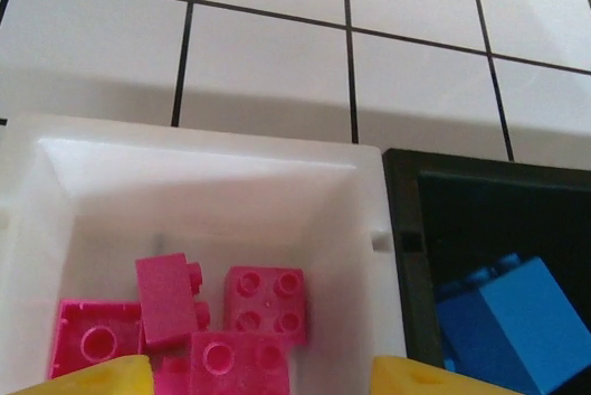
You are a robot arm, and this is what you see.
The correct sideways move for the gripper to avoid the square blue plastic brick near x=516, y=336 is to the left.
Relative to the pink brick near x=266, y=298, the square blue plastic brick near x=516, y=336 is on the right in the image.
